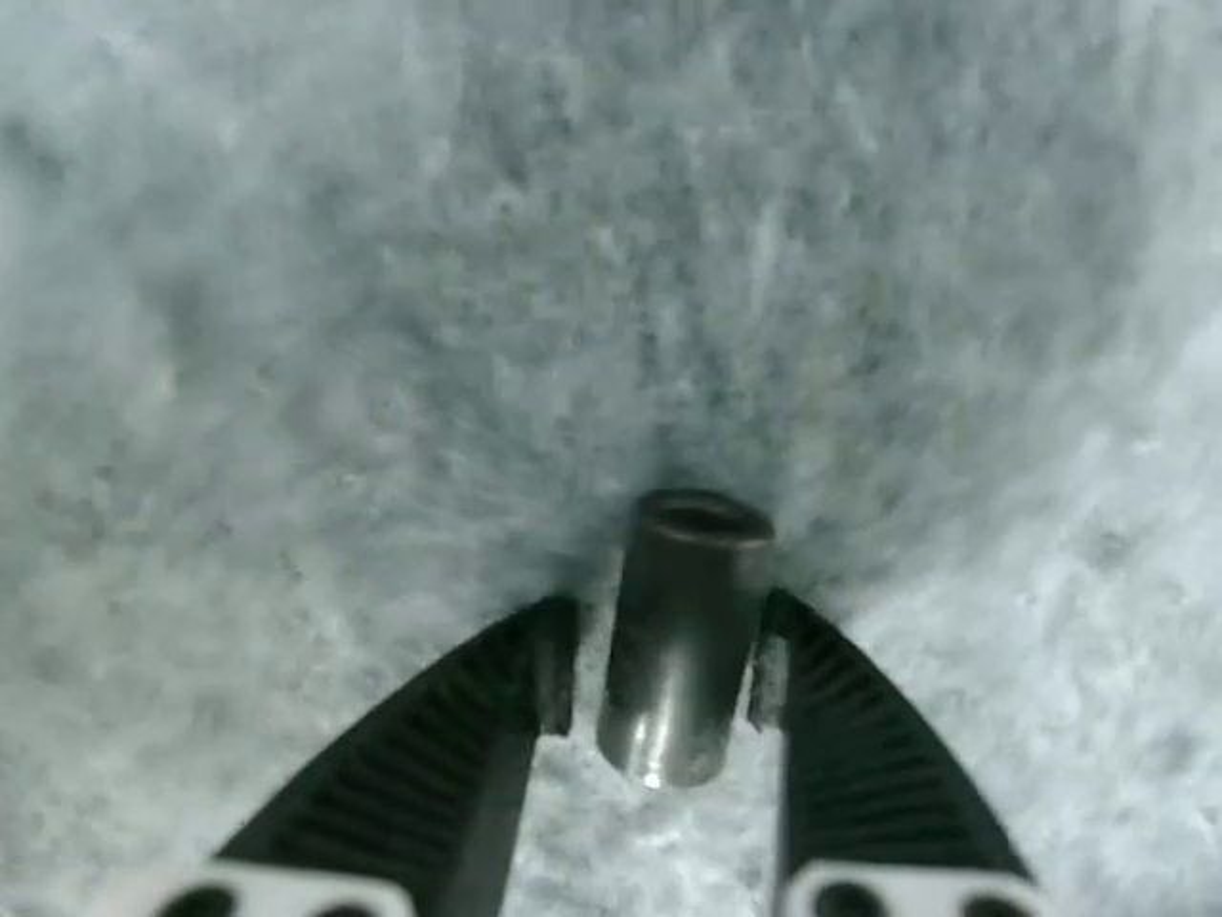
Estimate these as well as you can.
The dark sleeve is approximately 1.7 cm in width.
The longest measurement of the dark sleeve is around 3.6 cm.
